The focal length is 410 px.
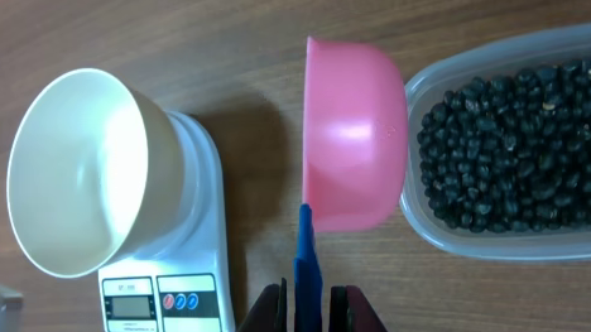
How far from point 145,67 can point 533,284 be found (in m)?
0.42

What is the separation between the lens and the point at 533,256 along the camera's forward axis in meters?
0.21

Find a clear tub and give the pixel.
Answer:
[522, 243]

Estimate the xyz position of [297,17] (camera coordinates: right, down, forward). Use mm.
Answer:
(2, -138, 374)

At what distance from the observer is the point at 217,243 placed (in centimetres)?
36.2

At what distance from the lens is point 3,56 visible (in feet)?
1.94

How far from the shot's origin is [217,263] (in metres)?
0.36

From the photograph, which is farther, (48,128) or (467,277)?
(48,128)

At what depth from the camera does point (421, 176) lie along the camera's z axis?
25.9cm

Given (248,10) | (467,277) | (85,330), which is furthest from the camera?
(85,330)

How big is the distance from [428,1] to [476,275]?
21.4cm

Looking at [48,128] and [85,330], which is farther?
[85,330]

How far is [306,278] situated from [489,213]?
0.19 meters

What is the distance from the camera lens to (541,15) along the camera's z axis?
0.922 feet

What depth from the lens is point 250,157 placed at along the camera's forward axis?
38.2 centimetres

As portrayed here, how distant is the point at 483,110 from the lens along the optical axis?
0.24 meters

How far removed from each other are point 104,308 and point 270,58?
0.30 metres

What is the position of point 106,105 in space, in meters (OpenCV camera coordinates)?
(-0.172, -0.055, 0.380)
